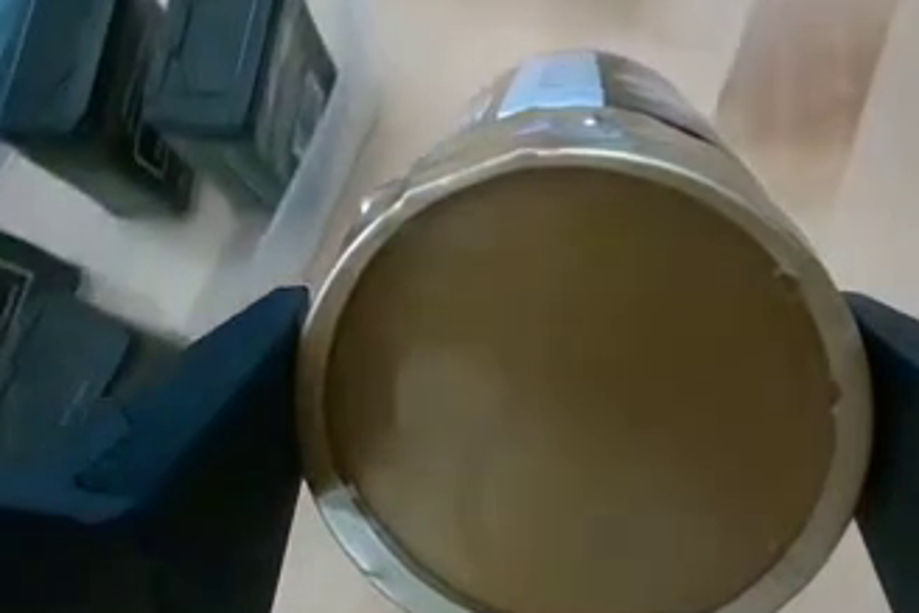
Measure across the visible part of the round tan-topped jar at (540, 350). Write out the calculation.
True size ≈ 5.6 cm
Endpoints: (388, 188), (778, 606)
Size in the image = √((778 - 388)² + (606 - 188)²) = 572 px
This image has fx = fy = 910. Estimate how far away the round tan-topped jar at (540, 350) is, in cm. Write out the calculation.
Depth = focal length · true size / size in the image = 910 · 5.6 / 572 = 8.9 cm
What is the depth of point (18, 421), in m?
0.22
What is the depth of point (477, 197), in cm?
8.7
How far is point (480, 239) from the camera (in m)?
0.09
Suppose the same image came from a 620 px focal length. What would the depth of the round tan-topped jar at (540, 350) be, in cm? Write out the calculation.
Depth = focal length · true size / size in the image = 620 · 5.6 / 572 = 6.1 cm
